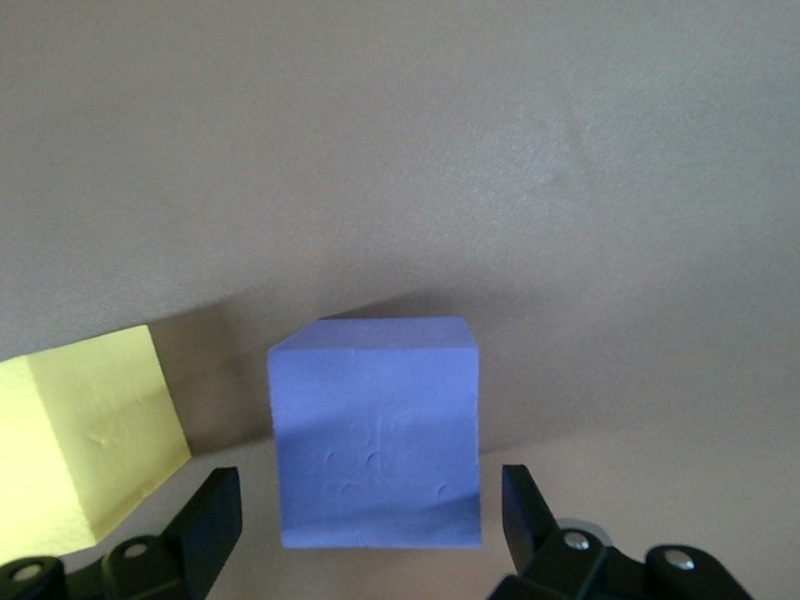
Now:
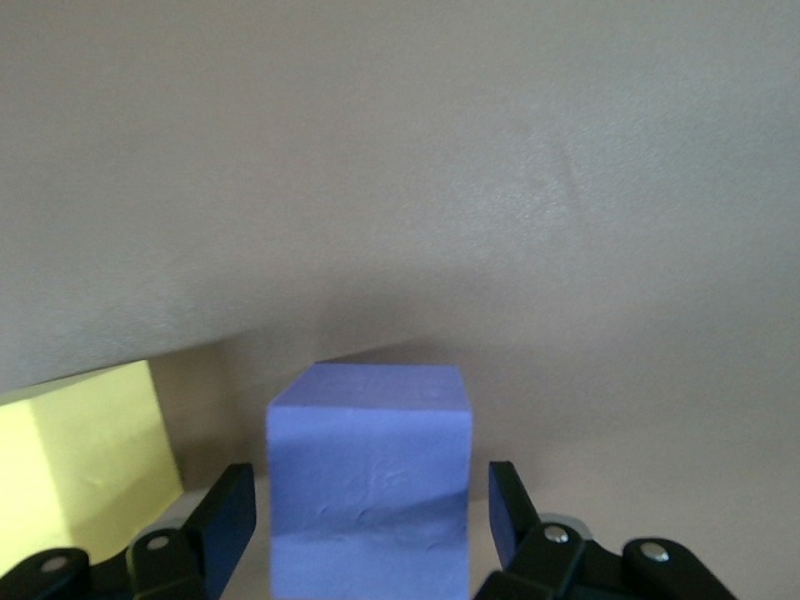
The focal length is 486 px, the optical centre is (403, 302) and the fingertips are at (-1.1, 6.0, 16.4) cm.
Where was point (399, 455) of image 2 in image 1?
[406, 395]
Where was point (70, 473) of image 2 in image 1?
[73, 430]
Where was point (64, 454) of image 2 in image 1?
[66, 412]
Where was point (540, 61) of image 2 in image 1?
out of view
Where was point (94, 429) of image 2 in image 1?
[96, 389]
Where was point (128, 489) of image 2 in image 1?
[134, 450]
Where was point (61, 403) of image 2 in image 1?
[61, 361]
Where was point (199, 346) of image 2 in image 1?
[199, 309]
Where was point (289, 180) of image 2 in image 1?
[282, 134]
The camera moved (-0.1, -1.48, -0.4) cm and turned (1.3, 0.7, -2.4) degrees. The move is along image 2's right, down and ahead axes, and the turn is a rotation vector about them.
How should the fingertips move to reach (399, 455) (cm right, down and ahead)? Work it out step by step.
Same point in image 1: (406, 395)
Lens distortion: small
With the camera's turn undone = (406, 395) rotated by (-1.3, -0.7, 2.4) degrees = (396, 406)
Disparity in y = 406 - 455 = -49 px
Pixels from centre = 406 - 302 = 104 px
Depth = (focal length × move down - pixels from centre × move ahead) / disparity = (486 × (-1.48) - 104 × (-0.4)) / (-49) = (-719.28 - (-41.6)) / (-49) = -677.68 / (-49) = 13.8 cm
Right of the camera = (x - centre x) × depth / focal length = (399 - 403) × 13.8 / 486 = -0.1 cm
Down from the camera = (y - centre y) × depth / focal length = (455 - 302) × 13.8 / 486 = 4.3 cm
Offset = (right, down, depth) - fingertips = (-0.1, 4.3, 13.8) - (-1.1, 6.0, 16.4) = (1.0, -1.7, -2.6) cm
If I closed now, would that point be between the fingertips? no
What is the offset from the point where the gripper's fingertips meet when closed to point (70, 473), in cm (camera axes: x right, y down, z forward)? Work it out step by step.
Same point in image 1: (73, 430)
Lens distortion: small
With the camera's turn undone = (73, 430) rotated by (-1.3, -0.7, 2.4) degrees = (57, 429)
Disparity in y = 429 - 473 = -44 px
Pixels from centre = 429 - 302 = 127 px
Depth = (focal length × move down - pixels from centre × move ahead) / disparity = (486 × (-1.48) - 127 × (-0.4)) / (-44) = (-719.28 - (-50.8)) / (-44) = -668.48 / (-44) = 15.2 cm
Right of the camera ≈ -10.6 cm
Down from the camera ≈ 5.4 cm
Offset = (right, down, depth) - fingertips = (-10.6, 5.4, 15.2) - (-1.1, 6.0, 16.4) = (-9.5, -0.6, -1.2) cm
If I closed now, would that point be between the fingertips? no
